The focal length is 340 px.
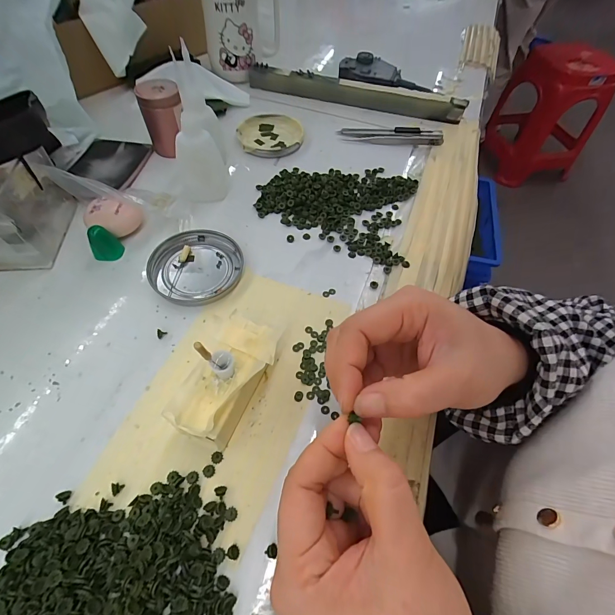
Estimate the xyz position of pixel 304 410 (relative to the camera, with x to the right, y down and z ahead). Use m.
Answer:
(-0.002, 0.072, 0.235)

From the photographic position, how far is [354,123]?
17.43 inches

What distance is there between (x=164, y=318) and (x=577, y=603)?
0.976 ft

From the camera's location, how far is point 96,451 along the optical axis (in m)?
0.215

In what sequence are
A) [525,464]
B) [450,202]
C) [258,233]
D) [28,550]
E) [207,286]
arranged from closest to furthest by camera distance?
[28,550] < [525,464] < [207,286] < [258,233] < [450,202]

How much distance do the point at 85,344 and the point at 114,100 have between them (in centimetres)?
38.2

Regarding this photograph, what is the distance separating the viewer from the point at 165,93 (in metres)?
0.336

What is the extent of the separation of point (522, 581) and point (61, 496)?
265mm

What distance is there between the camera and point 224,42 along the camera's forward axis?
44.5 cm

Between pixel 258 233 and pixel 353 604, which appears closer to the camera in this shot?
pixel 353 604

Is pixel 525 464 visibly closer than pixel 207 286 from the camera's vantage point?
Yes

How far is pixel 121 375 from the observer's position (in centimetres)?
24.2

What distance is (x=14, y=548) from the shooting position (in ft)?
0.598

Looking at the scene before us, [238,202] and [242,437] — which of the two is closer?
[242,437]

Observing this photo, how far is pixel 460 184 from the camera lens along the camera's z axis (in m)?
0.383

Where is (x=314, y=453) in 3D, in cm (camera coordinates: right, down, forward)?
(0.3, 6.9, 15.8)

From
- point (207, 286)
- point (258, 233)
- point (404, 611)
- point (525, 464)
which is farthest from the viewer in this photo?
point (258, 233)

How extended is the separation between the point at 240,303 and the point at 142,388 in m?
0.096

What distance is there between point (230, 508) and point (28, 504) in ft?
0.386

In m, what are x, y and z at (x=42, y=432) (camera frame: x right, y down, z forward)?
(-0.173, 0.082, 0.219)

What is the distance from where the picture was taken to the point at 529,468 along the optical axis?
212 mm

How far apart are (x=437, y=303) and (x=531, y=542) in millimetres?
146

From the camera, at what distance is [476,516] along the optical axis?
25.0 cm
